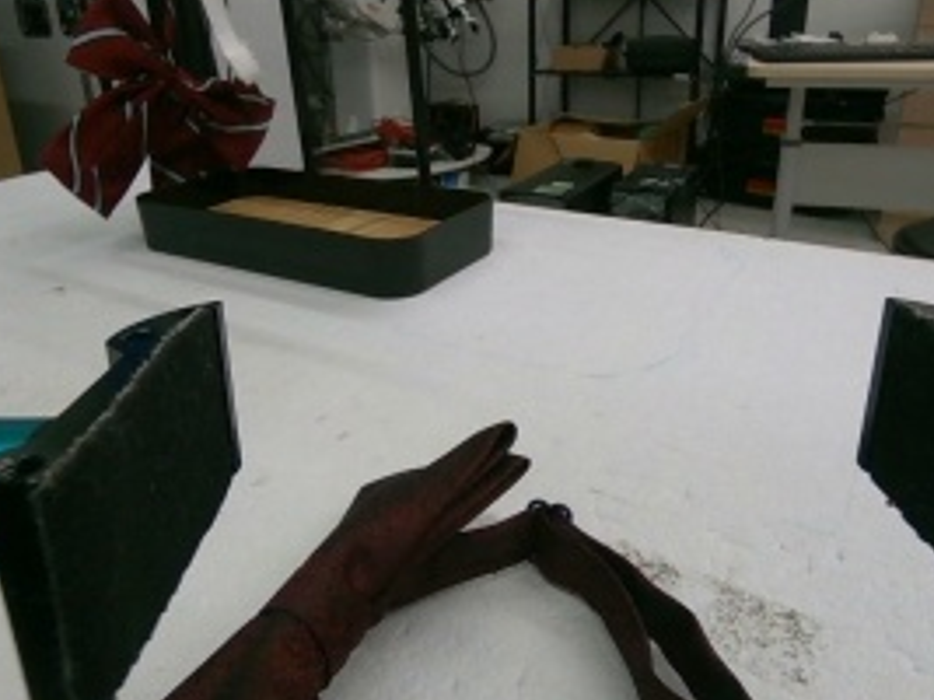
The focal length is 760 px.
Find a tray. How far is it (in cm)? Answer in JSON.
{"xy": [390, 246], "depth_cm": 35.3}
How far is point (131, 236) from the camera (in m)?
0.47
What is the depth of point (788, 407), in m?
0.26
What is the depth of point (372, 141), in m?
3.03
